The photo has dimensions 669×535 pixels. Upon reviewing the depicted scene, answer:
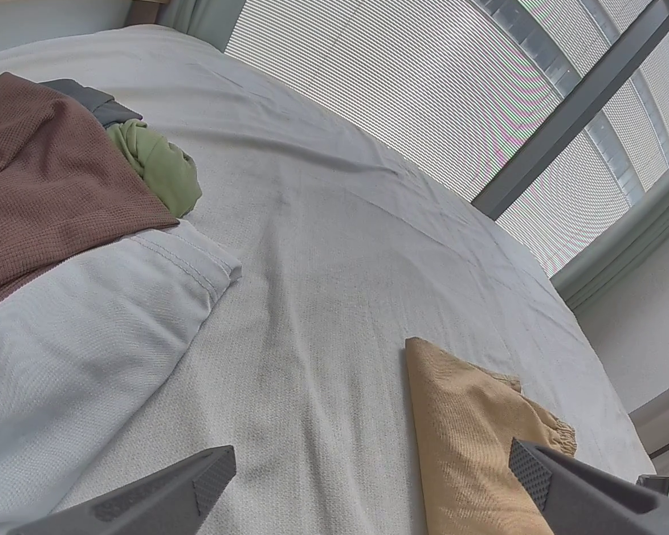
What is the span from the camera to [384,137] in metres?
1.196

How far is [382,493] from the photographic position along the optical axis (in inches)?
7.10

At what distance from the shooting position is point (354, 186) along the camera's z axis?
0.558m

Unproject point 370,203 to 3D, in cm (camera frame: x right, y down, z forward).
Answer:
(6.4, -11.9, 54.0)

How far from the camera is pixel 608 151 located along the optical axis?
42.61 inches

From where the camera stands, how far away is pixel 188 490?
0.061 meters

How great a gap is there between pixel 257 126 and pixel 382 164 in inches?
15.38

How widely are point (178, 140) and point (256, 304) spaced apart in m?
0.267

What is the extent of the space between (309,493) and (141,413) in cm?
11.8

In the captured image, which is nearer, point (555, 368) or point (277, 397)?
point (277, 397)

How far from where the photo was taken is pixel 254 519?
0.134m

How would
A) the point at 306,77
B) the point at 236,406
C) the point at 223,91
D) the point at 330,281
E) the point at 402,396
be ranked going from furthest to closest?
the point at 306,77, the point at 223,91, the point at 330,281, the point at 402,396, the point at 236,406

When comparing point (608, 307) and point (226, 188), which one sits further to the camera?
point (608, 307)

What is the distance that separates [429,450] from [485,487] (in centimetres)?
5.6

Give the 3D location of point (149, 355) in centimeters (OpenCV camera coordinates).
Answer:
(-11.4, 5.1, 16.2)

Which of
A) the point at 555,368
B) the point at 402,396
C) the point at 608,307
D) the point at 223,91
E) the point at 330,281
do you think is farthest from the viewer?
the point at 608,307

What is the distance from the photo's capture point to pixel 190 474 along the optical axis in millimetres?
65

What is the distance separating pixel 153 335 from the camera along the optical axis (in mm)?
168

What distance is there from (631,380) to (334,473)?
1.994 meters

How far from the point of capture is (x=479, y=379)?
0.281 metres

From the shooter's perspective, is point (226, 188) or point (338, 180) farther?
point (338, 180)

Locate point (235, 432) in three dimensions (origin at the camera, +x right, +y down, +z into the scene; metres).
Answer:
(-0.067, 0.104, 0.170)

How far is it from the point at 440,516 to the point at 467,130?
4.547 feet
